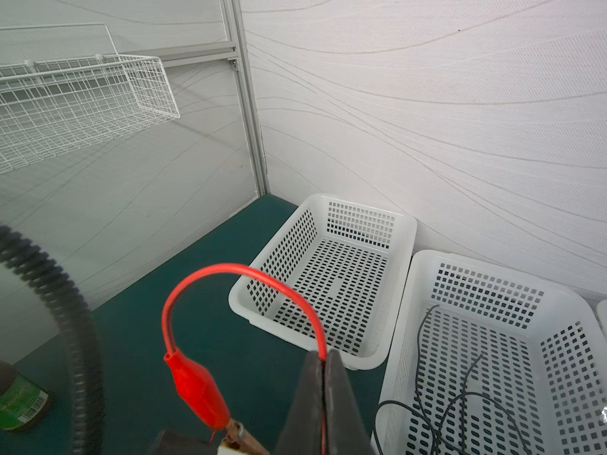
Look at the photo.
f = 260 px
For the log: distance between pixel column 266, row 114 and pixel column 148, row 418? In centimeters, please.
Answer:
About 64.4 cm
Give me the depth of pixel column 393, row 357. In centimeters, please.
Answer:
About 33.4 cm
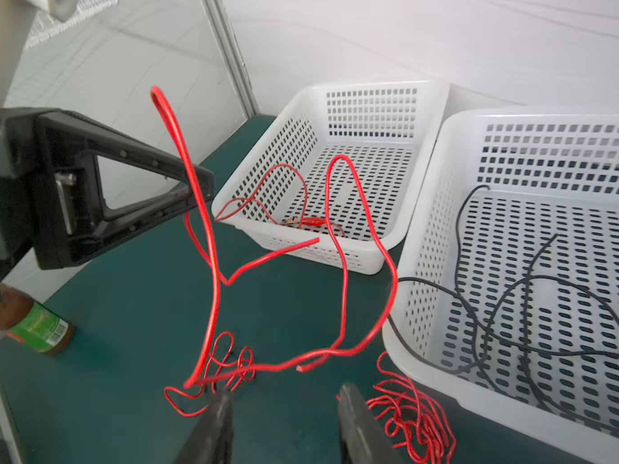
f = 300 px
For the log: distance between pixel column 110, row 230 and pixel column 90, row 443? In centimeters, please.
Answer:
About 35.6 cm
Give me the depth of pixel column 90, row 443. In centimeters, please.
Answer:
About 34.7 cm
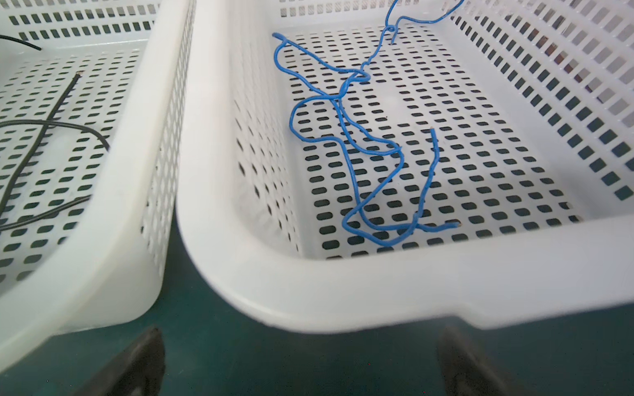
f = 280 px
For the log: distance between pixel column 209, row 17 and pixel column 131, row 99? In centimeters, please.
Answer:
About 5.6 cm
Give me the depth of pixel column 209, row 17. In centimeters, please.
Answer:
About 11.8 cm
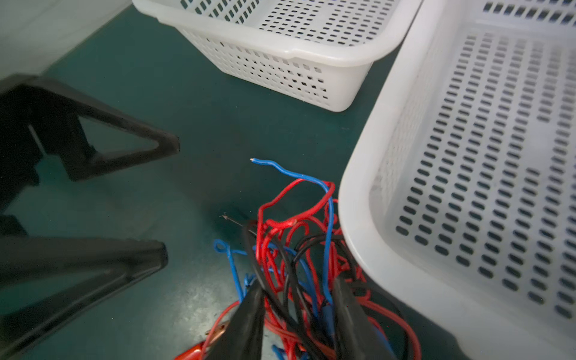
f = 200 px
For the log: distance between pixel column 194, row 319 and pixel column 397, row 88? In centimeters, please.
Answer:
About 23.4 cm
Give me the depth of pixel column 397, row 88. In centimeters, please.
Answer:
About 11.0 cm
